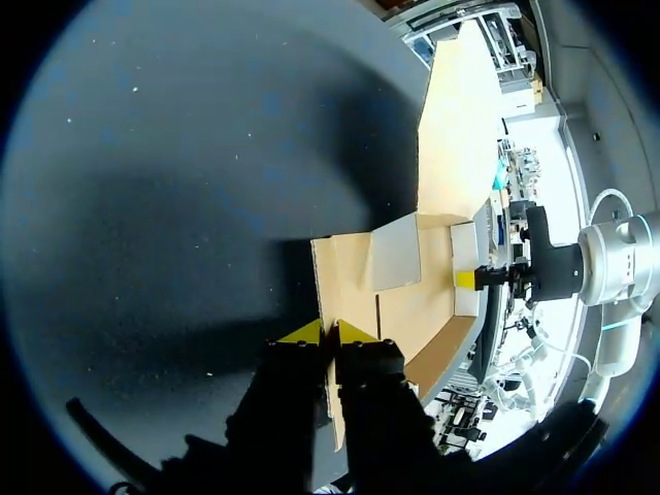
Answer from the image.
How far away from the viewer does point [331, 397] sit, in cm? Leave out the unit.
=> 9.6
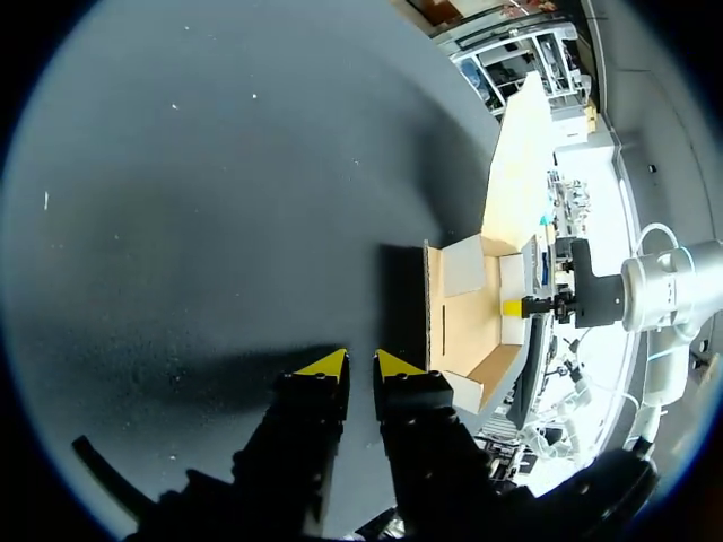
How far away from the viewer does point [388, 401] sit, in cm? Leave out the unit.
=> 7.0
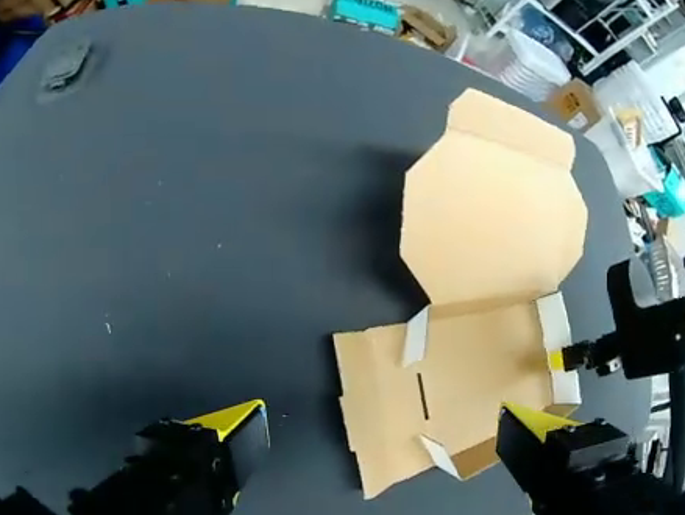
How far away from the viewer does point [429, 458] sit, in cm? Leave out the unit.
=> 24.6
